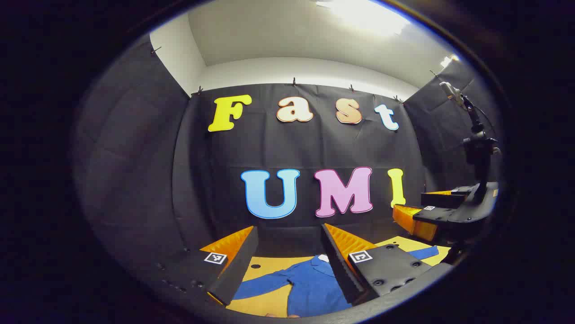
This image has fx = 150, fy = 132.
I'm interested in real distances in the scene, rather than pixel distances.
As the crow flies, the point at column 355, row 131 to the point at column 261, row 86 is 0.684m.
Going straight from the point at column 373, row 156 to the point at column 352, row 102 covers 0.441m.
From the viewpoint of this photo, the point at column 258, row 96 is 0.810m away.
Looking through the camera, the point at column 369, row 171 is about 0.661m away.
The depth at the point at column 214, row 248 is 0.082m.
From the camera's viewpoint, the farther of the point at column 352, row 102 and the point at column 373, row 156 is the point at column 352, row 102.
In this image, the depth of the point at column 261, row 86 is roughly 0.821m.
